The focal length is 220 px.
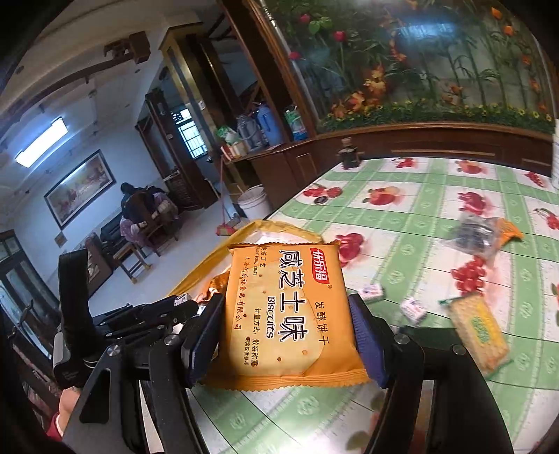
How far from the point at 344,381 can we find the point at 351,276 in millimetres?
230

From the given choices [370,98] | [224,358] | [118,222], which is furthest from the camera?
[118,222]

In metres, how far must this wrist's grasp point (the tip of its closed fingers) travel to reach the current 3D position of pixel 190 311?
0.145

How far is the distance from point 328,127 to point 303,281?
4.987 ft

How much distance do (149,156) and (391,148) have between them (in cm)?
504.4

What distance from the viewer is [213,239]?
2524 millimetres

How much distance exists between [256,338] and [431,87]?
1389 mm

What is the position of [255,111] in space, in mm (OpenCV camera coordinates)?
(-251, -1115, 1604)

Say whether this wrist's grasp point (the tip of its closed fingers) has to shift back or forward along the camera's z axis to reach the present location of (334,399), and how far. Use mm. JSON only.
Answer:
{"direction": "forward", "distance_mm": 40}

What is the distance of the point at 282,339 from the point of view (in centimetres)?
9.2

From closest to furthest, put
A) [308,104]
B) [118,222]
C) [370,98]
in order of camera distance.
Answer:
1. [370,98]
2. [308,104]
3. [118,222]

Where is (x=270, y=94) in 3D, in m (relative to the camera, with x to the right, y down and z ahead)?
(-0.109, -1.128, 1.382)

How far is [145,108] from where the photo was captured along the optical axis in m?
3.015

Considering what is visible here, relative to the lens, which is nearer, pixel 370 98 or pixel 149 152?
pixel 370 98

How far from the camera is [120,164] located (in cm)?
362.8

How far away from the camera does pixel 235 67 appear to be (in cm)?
299.3

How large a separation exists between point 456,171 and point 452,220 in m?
0.220

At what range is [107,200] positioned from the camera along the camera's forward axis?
356.1 centimetres

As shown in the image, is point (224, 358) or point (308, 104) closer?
point (224, 358)

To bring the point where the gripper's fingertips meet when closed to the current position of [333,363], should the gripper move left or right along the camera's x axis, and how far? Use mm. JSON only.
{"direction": "right", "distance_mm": 21}

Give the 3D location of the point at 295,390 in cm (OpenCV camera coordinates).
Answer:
(1.1, 16.2, 19.2)

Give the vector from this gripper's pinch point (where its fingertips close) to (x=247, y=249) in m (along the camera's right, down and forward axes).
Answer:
(-0.024, -0.031, 0.001)

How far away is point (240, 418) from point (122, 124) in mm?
5698

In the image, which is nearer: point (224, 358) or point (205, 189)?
point (224, 358)

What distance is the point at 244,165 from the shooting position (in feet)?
7.021

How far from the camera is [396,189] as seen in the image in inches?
17.19

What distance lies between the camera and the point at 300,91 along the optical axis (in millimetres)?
1262
